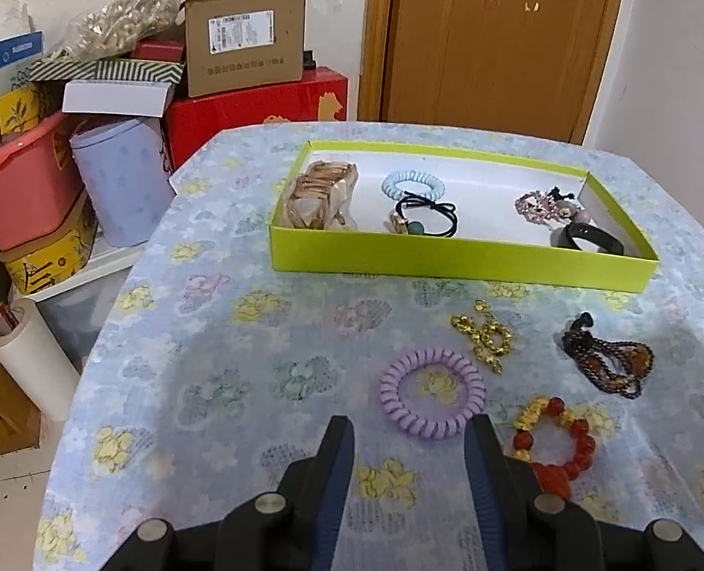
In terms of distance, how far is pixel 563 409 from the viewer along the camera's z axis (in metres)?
0.175

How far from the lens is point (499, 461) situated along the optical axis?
0.086 metres

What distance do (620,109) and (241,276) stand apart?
1565mm

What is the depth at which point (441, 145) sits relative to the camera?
0.445m

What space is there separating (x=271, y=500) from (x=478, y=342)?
0.554ft

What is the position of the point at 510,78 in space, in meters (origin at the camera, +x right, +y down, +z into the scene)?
(0.466, -0.657, 1.065)

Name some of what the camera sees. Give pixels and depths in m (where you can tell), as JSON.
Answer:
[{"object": "purple coil hair tie", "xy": [431, 393]}, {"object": "green tray", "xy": [459, 257], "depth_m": 0.247}, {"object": "teal bead", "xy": [416, 227]}]

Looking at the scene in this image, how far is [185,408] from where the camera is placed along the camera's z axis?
0.603 feet

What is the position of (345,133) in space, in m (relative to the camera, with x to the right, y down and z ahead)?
(-0.011, -0.182, 0.461)

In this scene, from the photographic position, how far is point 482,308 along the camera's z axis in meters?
0.239

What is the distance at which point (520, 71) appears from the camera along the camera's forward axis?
1055 millimetres

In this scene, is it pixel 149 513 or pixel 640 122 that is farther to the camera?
pixel 640 122

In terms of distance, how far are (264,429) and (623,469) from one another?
0.179m

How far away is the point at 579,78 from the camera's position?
113.1 cm

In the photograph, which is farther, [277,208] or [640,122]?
[640,122]

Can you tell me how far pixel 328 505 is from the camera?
0.080 metres

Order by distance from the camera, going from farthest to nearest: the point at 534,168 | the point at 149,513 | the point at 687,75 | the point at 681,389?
the point at 687,75
the point at 534,168
the point at 681,389
the point at 149,513

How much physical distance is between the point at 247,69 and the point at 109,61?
0.947ft
